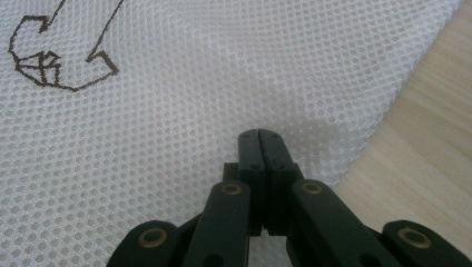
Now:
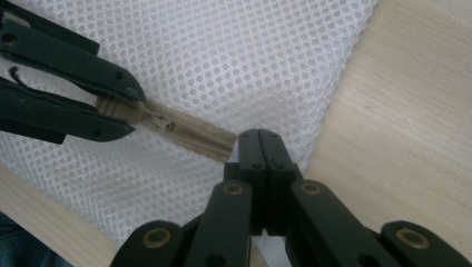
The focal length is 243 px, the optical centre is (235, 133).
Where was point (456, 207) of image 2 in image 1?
out of view
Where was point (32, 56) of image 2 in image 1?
moved
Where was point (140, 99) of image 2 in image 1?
moved
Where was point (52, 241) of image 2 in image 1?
out of view
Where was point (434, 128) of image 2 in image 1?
out of view
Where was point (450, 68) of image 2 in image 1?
out of view
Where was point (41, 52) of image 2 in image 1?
moved
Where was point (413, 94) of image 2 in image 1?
out of view
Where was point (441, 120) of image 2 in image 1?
out of view
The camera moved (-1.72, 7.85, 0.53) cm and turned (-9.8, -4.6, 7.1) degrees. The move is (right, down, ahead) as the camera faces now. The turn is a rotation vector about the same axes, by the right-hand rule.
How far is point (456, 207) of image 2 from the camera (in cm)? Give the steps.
Match in image 1: out of view, so can't triangulate
Depth by eye ≈ 10.5 cm
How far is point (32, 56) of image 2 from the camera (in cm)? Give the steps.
Match in image 1: it moved, so can't triangulate
Depth by eye ≈ 6.7 cm
